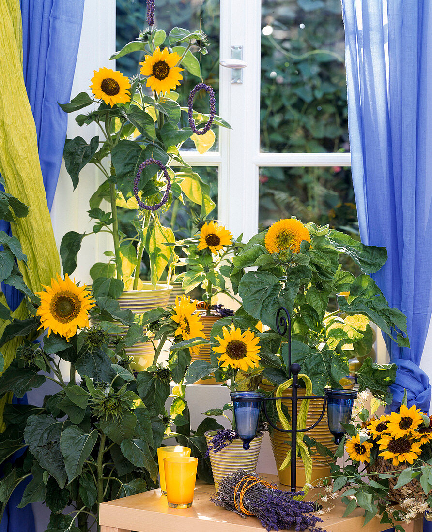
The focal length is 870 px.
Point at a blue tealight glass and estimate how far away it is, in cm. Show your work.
Position in the image: (246, 414)
Edges: (246, 391), (246, 448)
Span in pixels = 448 − 391 = 57 px
Real span ≈ 11.7 cm
Distance = focal length × real span ÷ span in pixels = 870 × 11.7 ÷ 57 = 178.6 cm
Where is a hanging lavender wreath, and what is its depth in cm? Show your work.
Position in the image: (137, 181)
Edges: (151, 210), (152, 159)
Span in pixels = √((152 − 151)² + (210 − 159)²) = 51 px
Real span ≈ 12.7 cm
Distance = focal length × real span ÷ span in pixels = 870 × 12.7 ÷ 51 = 216.6 cm
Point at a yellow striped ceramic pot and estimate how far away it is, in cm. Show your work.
Position in the image: (139, 308)
Edges: (136, 371), (147, 282)
Span in pixels = √((147 − 136)² + (371 − 282)²) = 90 px
Real span ≈ 23.8 cm
Distance = focal length × real span ÷ span in pixels = 870 × 23.8 ÷ 90 = 230.1 cm
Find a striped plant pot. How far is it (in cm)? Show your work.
Position in the image: (314, 433)
Edges: (300, 388), (302, 487)
Span in pixels = √((302 − 300)² + (487 − 388)²) = 99 px
Real span ≈ 22.3 cm
Distance = focal length × real span ÷ span in pixels = 870 × 22.3 ÷ 99 = 196.0 cm
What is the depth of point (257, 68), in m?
2.475
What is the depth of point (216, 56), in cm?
250.5
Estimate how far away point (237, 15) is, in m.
2.458
